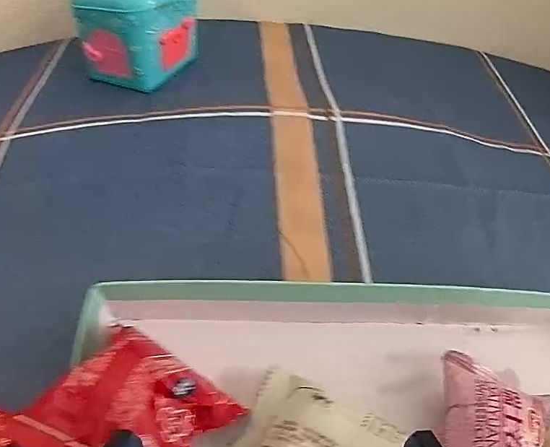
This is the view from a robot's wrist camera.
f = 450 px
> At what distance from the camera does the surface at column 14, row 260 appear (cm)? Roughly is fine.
approx. 22 cm
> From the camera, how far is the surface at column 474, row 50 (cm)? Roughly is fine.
approx. 45 cm
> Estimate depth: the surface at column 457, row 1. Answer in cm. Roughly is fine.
approx. 40 cm
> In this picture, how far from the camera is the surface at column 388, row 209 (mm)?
approx. 267 mm
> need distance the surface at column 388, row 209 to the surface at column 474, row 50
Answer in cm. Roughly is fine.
approx. 31 cm
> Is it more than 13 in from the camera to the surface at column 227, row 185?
no
